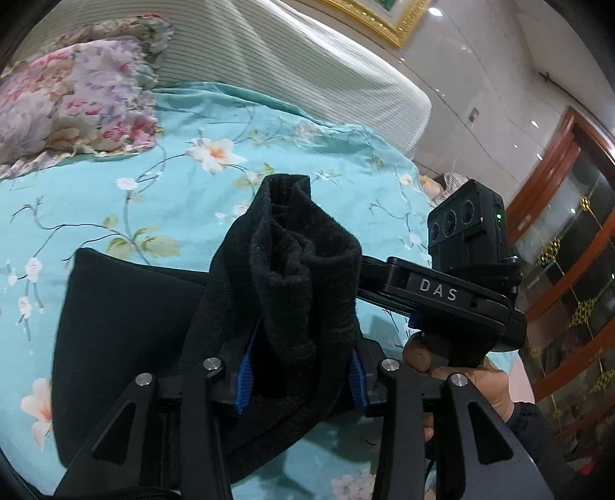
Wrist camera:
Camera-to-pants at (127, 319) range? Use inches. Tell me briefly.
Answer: Looks like 4.6 inches.
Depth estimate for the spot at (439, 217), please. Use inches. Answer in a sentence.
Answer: The depth is 6.8 inches.
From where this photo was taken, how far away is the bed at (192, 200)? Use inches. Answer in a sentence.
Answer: It's 10.9 inches away.
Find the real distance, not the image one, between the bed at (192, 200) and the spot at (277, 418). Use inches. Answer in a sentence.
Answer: My estimate is 10.6 inches.
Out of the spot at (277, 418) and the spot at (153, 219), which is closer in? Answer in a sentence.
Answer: The closer one is the spot at (277, 418).
